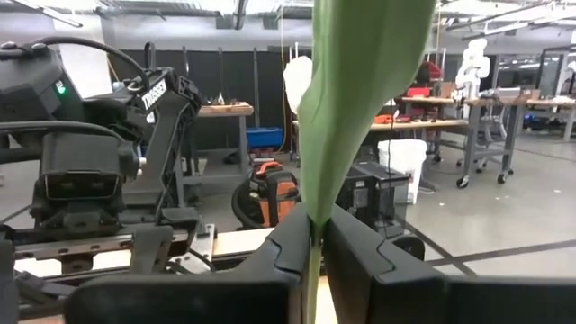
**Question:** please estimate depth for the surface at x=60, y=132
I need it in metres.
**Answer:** The camera is 0.208 m from the surface at x=60, y=132.

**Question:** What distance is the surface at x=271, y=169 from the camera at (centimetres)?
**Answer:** Around 200.8 cm.

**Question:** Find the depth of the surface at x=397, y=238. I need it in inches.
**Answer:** It's roughly 19.4 in from the lens.

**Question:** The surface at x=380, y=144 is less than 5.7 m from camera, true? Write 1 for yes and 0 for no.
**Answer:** 1

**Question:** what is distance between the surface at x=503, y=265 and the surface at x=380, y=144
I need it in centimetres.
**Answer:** I'd say 132.6 cm.

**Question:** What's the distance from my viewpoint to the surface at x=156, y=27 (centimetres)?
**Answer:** Roughly 421.8 cm.

